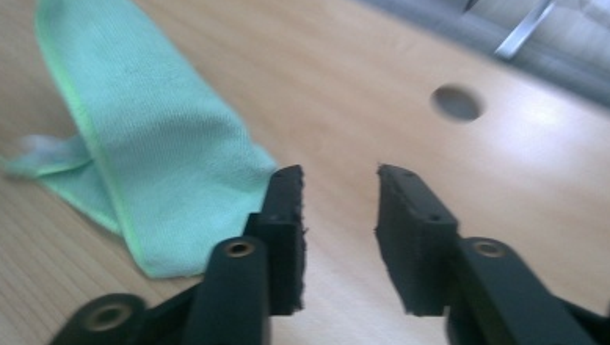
What's the distance from my viewpoint to point 486,157, in centimetres? Just the number.

29.9

Please report the distance between the lens and point 60,154. I need it in centimetres. Just the number.

27.9

How much distance separates the camera from point 377,305, in centimetres? Just the number.

22.6

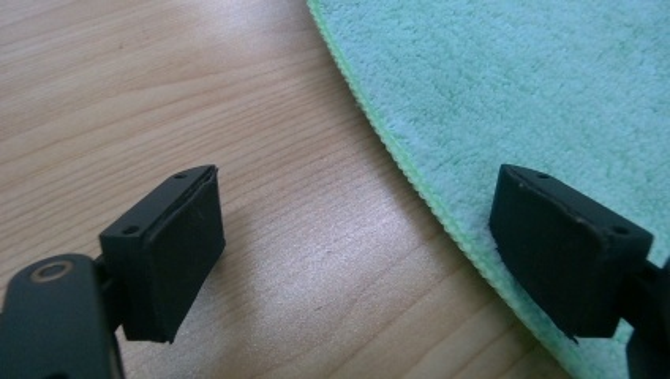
What's the distance from my viewpoint to point 492,259, in centimetres? Just the number.

8.9

Please report the distance between the lens and point 359,297. I need it in centimetres. Just the number.

9.6

How much distance separates the camera from point 384,46, in centimetres? Just the number.

12.5

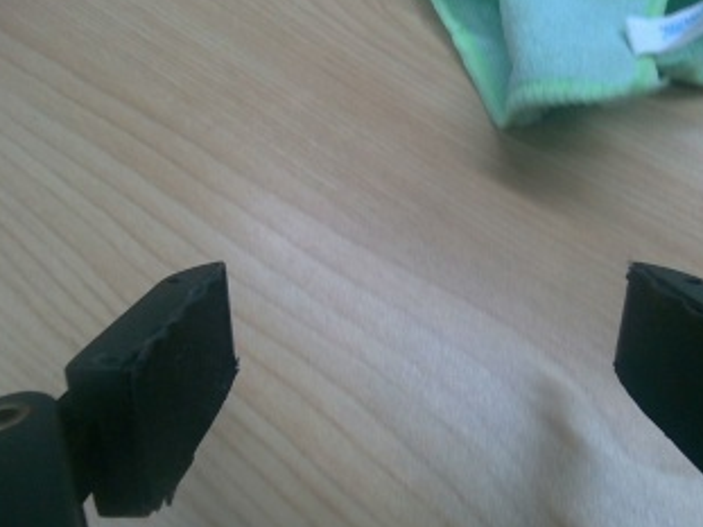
What's the distance from my viewpoint to point 294,64, in centimetres? Just the number.

19.8

Please report the distance between the lens and point 220,356. I need it in centimetres. Just the number.

9.1

How much distance separates the camera from point 670,188, in centimetres? Just the number.

15.0

